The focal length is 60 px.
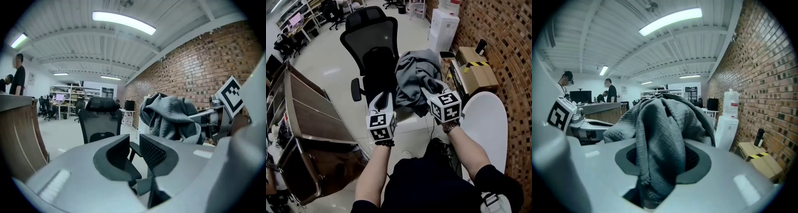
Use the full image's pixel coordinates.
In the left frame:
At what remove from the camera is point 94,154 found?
0.045 m

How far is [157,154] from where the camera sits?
62mm
